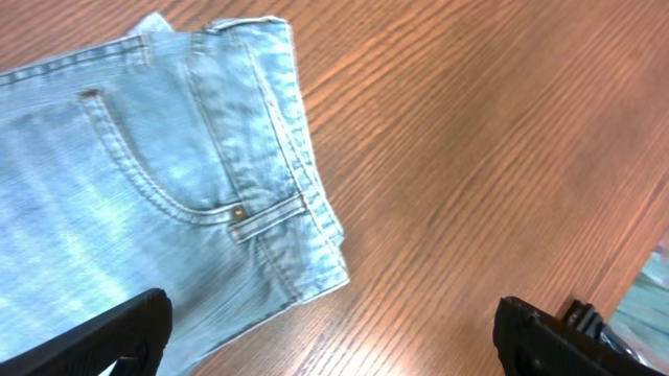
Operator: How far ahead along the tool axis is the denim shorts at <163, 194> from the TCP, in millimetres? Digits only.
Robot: 111
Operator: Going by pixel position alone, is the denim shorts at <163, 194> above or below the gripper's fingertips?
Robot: above
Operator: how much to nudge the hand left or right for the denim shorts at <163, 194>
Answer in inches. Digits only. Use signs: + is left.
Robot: 4
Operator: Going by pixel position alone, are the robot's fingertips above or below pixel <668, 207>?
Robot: below
